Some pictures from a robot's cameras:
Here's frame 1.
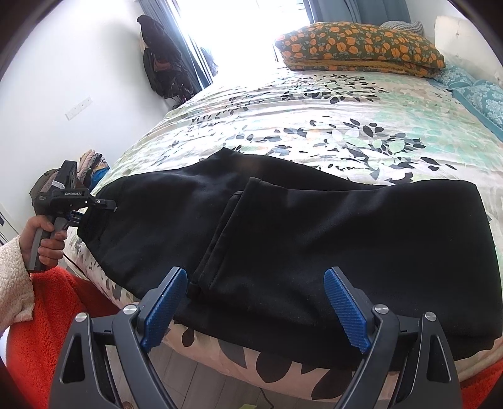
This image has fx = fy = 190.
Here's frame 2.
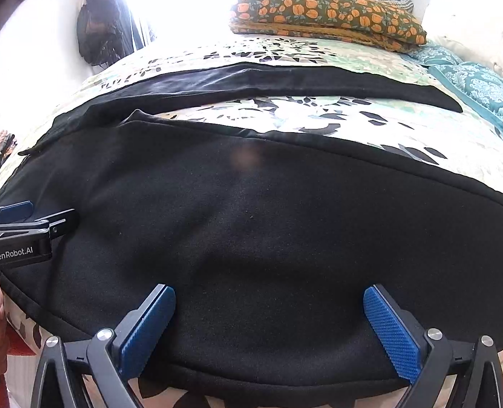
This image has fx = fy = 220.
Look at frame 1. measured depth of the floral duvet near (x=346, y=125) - 13 in
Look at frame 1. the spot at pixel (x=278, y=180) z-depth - 9 in
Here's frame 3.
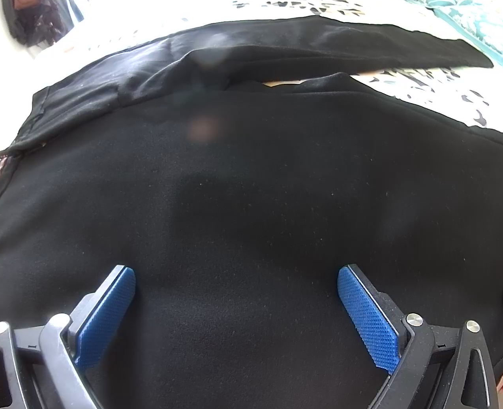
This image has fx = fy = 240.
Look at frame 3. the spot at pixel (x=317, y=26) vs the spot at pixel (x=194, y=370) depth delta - 8 in
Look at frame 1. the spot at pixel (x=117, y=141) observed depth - 62 in
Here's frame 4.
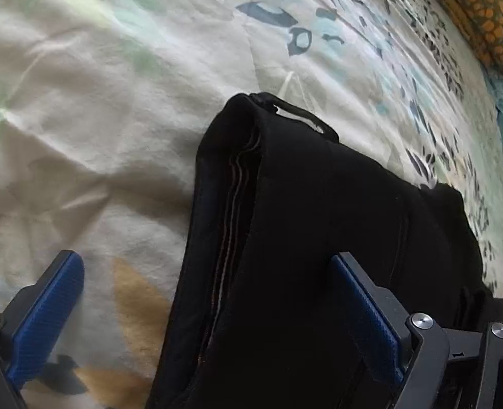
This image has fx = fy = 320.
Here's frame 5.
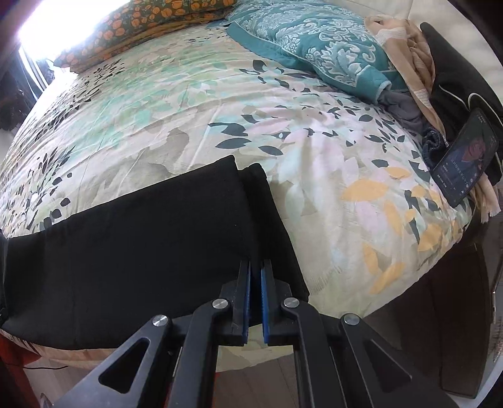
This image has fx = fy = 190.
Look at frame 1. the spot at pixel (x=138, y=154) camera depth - 23 in
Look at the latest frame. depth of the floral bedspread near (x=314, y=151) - 8 in
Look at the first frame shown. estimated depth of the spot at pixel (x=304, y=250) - 7 in
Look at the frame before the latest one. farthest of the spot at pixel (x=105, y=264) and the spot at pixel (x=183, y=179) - The spot at pixel (x=183, y=179)
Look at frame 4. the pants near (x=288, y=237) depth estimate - 4 in
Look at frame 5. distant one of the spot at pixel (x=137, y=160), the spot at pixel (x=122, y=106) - The spot at pixel (x=122, y=106)
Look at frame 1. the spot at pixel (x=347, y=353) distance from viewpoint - 4 in
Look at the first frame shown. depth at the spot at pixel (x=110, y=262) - 8 in
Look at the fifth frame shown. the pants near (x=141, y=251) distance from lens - 5 in
